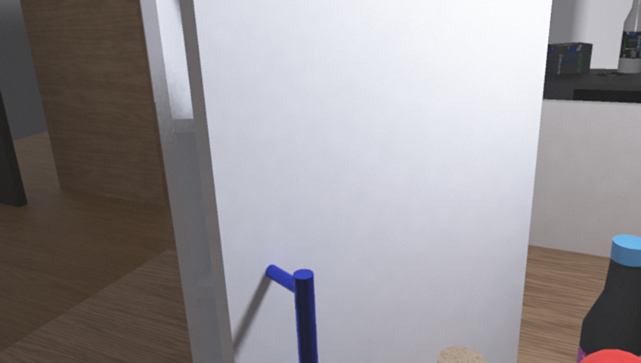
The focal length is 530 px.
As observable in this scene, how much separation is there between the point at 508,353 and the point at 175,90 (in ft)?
1.349

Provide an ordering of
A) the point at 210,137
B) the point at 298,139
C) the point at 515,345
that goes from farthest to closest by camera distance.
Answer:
the point at 515,345, the point at 298,139, the point at 210,137

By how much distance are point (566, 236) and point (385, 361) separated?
26.91 inches

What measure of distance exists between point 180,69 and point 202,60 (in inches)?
11.11

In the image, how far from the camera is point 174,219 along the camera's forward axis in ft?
1.670

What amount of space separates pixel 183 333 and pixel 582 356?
520 mm

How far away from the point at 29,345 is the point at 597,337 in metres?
0.727

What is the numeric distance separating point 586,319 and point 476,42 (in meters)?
0.308

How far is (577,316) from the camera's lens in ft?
2.528

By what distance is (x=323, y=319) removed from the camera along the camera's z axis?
339 millimetres

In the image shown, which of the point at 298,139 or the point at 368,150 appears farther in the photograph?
the point at 368,150

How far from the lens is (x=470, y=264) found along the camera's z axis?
44.3 centimetres

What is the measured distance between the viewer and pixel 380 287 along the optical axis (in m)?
0.371

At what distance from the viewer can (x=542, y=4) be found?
42.4cm

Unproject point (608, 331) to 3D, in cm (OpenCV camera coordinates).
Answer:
(26.6, 13.9, 49.3)

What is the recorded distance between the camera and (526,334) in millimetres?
736

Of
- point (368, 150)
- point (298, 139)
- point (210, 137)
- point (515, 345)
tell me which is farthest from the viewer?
point (515, 345)

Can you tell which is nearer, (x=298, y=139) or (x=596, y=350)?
(x=298, y=139)

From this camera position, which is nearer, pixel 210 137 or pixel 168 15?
pixel 210 137

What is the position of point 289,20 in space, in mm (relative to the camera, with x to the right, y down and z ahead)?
(-16, -82, 271)

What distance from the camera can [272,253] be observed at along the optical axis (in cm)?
29.9

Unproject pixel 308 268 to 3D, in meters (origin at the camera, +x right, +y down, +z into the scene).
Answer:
(-0.007, 0.052, 0.320)

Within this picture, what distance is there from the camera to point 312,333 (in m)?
0.283
